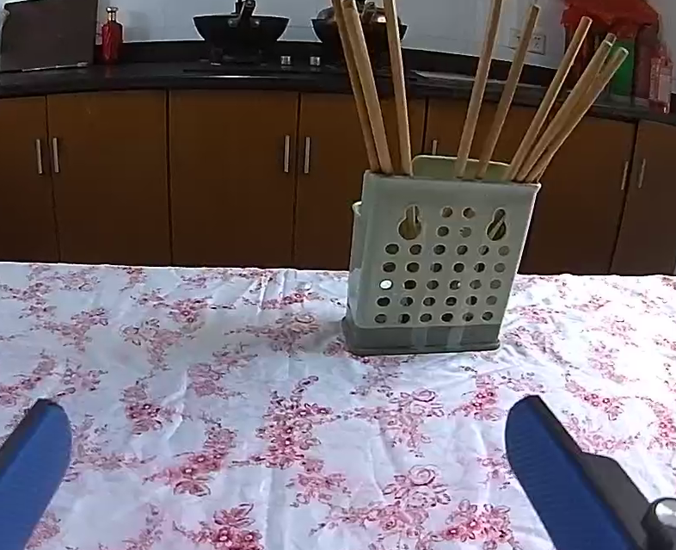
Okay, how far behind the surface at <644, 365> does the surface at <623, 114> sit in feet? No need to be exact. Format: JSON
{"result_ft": 4}
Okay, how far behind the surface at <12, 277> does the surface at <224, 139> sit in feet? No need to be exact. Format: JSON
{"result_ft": 3}
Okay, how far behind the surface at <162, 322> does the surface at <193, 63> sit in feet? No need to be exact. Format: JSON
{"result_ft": 4}
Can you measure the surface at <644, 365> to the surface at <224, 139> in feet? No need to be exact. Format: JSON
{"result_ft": 4}
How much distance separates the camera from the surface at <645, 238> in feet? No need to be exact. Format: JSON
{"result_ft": 6}
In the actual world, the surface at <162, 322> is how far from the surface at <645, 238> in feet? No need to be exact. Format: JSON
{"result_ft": 6}
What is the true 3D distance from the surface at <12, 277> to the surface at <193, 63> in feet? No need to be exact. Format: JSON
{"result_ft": 5}
